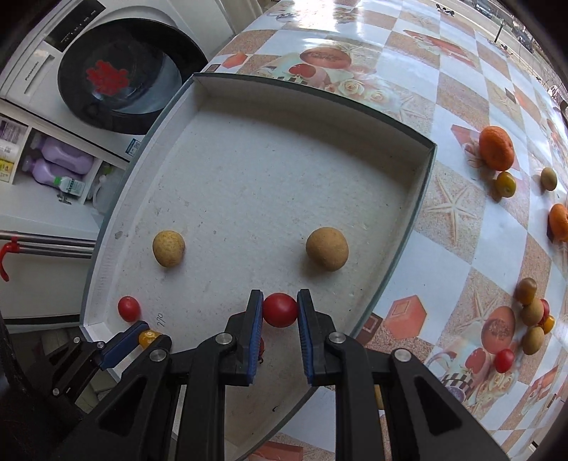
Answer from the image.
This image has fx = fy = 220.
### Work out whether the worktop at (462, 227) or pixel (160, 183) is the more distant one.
Pixel (160, 183).

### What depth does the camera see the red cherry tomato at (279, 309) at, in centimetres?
11.3 centimetres.

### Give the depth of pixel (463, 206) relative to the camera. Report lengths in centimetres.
12.0 centimetres.

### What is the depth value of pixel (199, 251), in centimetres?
15.7 centimetres.

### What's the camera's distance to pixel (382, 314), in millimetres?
129 millimetres.

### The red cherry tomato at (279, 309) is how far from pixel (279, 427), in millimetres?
83 millimetres.

